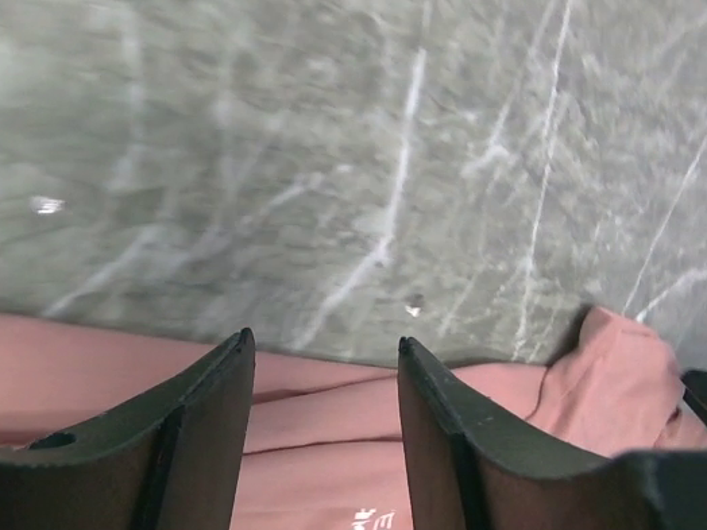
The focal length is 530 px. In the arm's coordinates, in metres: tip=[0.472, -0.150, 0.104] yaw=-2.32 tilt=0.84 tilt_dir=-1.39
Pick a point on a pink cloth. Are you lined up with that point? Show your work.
Pink cloth: at (323, 488)
Going straight down, the gripper lands at: (217, 283)
Gap right in the picture ~ 0.050 m
Gap up in the picture ~ -0.117 m
Picture right, in the arm's axes = (cos(yaw), sin(yaw)) = (cos(-2.32), sin(-2.32)) = (-0.681, -0.732)
Picture up, in the arm's axes = (-sin(yaw), cos(yaw)) = (0.732, -0.681)
Move = gap right * picture right + gap up * picture up = 0.050 * (-0.681, -0.732) + (-0.117) * (0.732, -0.681) = (-0.120, 0.043) m
New position = tip + move = (0.472, -0.150) + (-0.120, 0.043) = (0.352, -0.107) m
Distance to move = sqrt((-0.120)**2 + 0.043**2) = 0.127 m
Lined up (within 0.02 m)? 0.127 >= 0.02, so no
